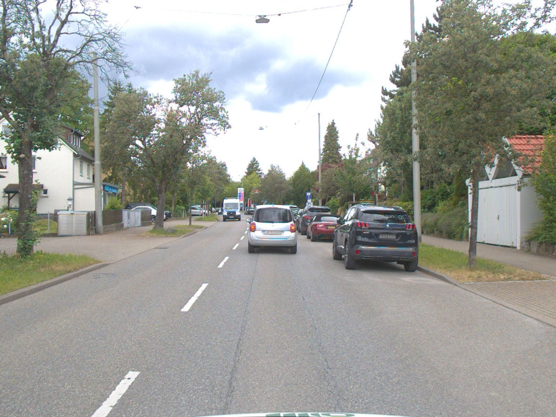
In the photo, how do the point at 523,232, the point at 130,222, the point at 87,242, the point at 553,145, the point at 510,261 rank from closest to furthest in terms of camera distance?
1. the point at 510,261
2. the point at 553,145
3. the point at 523,232
4. the point at 87,242
5. the point at 130,222

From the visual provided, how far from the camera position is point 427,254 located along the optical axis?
17.3m

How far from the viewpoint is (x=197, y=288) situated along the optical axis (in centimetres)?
1069

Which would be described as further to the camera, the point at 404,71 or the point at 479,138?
the point at 404,71

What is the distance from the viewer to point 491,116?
14596 millimetres

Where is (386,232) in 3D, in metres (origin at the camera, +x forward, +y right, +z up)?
(13.89, 2.68, -0.56)

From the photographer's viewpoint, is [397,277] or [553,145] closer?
[397,277]

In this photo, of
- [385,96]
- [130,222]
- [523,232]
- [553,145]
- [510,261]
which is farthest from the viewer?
[385,96]

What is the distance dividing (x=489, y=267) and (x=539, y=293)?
3760 mm

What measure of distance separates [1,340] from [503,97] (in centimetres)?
1169

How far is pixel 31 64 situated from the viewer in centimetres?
1397

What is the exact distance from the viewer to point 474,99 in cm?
1245

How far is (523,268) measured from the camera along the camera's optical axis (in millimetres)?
13951

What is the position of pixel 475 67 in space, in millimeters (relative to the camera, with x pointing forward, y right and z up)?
(13254, 4682, 3186)

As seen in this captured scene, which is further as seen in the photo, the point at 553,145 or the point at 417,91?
the point at 553,145

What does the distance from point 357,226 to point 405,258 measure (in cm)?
141

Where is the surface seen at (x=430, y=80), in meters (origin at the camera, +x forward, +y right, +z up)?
(15.04, 4.10, 3.29)

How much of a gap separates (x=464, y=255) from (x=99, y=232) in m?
19.5

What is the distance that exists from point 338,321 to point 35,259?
31.7 ft

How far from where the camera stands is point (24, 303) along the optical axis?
9661 mm

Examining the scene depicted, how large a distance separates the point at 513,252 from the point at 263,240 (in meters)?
7.97

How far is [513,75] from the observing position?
12.0 metres

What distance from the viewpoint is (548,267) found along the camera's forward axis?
14107mm
